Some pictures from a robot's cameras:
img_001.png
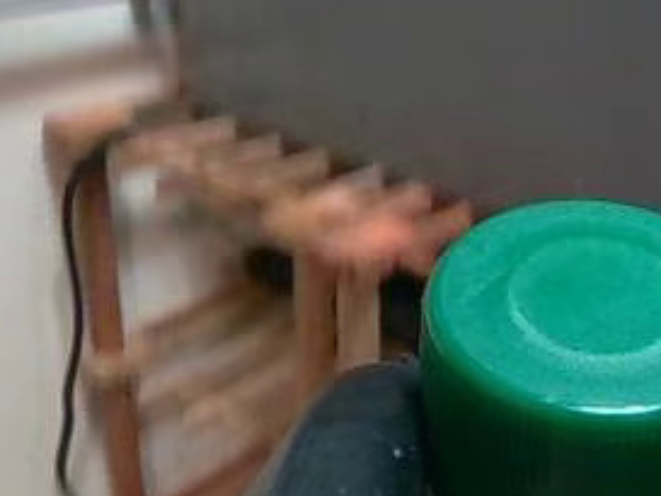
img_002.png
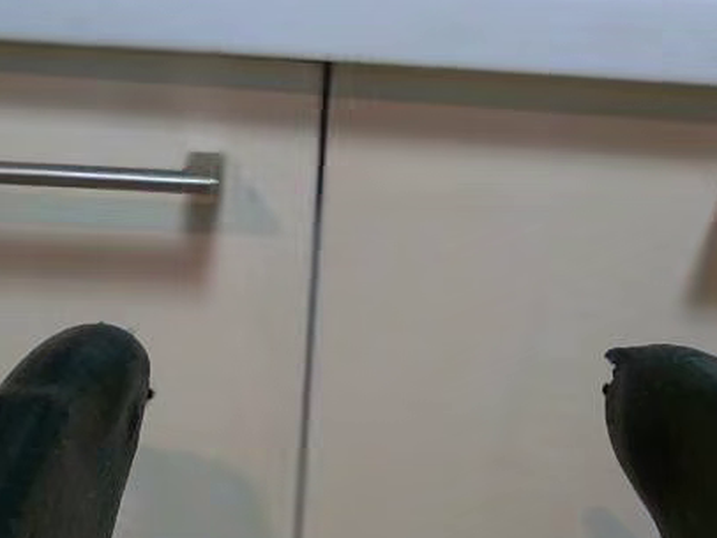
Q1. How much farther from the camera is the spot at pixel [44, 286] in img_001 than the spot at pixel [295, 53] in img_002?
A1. 403 millimeters

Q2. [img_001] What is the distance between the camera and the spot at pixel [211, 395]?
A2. 777 millimeters

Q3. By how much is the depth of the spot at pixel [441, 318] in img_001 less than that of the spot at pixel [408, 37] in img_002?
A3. 229 millimeters

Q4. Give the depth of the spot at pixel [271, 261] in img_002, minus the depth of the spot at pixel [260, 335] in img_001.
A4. -437 millimeters

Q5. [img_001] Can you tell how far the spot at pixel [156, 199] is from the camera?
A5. 728 millimeters

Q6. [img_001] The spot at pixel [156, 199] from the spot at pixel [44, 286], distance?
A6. 95 millimeters

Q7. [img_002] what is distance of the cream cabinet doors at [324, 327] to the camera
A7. 387 millimeters

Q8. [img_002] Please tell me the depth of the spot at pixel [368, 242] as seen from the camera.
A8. 364 millimeters

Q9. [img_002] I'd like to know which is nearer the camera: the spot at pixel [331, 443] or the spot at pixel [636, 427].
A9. the spot at pixel [636, 427]

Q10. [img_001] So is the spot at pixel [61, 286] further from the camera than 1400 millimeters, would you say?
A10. no

